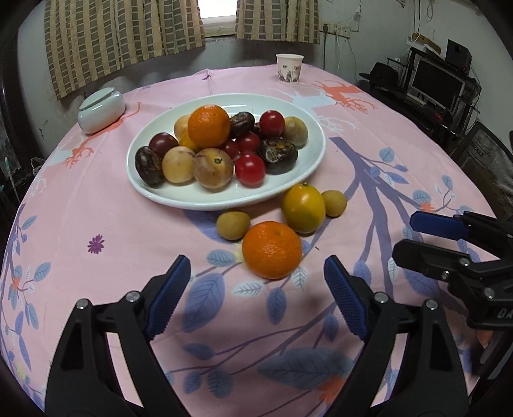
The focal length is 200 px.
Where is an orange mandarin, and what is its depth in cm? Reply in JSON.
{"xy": [272, 249], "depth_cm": 13.1}
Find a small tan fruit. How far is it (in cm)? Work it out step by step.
Position in the image: (232, 224)
Opposite edges: (233, 210), (233, 241)
Apparent span = 241 - 210 = 31 px
True span ~ 2.6 cm
Depth = focal length * true span / apparent span = 200 * 2.6 / 31 = 16.8 cm
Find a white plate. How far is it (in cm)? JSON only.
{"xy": [314, 160], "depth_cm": 19.8}
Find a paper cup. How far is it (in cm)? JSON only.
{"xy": [289, 68], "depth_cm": 40.9}
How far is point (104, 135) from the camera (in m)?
0.317
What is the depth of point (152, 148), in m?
0.202
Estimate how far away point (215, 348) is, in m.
0.110
